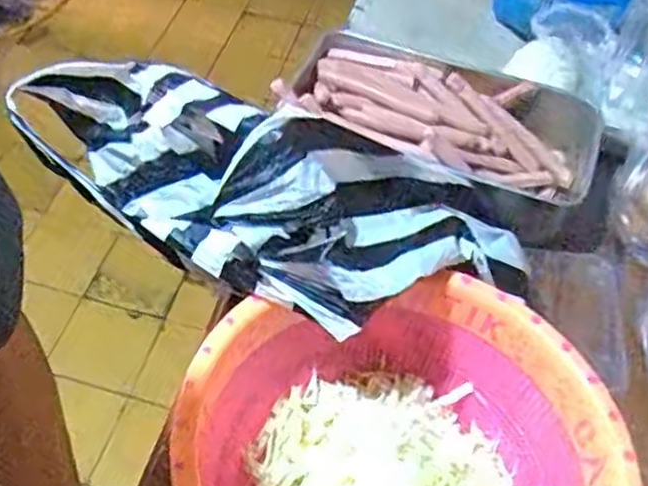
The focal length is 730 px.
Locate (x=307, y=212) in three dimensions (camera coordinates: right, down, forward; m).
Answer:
(-0.013, -0.023, 0.552)

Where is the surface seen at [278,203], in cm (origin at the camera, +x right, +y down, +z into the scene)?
(-3.5, -3.0, 54.7)

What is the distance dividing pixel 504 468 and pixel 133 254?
1.12 m

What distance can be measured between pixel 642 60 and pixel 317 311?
0.53 metres

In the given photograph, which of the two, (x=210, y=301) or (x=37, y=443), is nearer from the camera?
(x=37, y=443)

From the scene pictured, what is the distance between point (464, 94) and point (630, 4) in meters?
0.20

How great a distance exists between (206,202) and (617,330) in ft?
1.47

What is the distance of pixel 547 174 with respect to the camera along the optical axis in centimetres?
85.1

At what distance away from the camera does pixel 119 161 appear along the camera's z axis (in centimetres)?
65.7

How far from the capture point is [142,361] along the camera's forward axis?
60.02 inches

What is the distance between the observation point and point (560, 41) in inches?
37.35

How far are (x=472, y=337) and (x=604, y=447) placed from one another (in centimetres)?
13.3

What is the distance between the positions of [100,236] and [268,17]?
1027 mm

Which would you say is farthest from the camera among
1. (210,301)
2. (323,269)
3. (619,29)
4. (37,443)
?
(210,301)

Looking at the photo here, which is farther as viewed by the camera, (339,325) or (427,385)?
(427,385)

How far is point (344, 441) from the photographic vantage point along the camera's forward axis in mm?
611

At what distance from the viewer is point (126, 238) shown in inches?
62.56

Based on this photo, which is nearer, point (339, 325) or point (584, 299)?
point (339, 325)

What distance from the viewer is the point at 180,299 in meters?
1.56

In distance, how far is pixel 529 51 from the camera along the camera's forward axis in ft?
3.15

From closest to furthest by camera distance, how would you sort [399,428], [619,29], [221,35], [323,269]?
[323,269], [399,428], [619,29], [221,35]

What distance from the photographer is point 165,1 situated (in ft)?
7.50

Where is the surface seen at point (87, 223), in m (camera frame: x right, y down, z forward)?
(-0.525, -0.043, 1.584)
